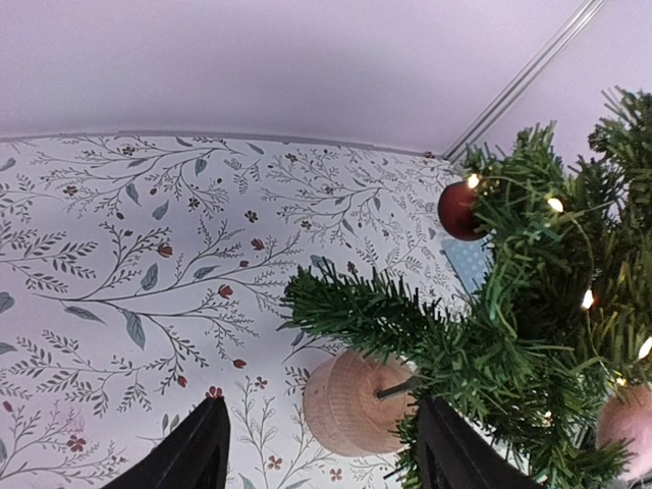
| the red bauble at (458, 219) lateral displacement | right: 99 mm |
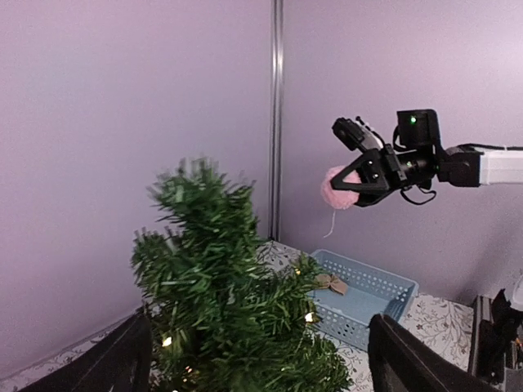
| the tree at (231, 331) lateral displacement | left: 20 mm |
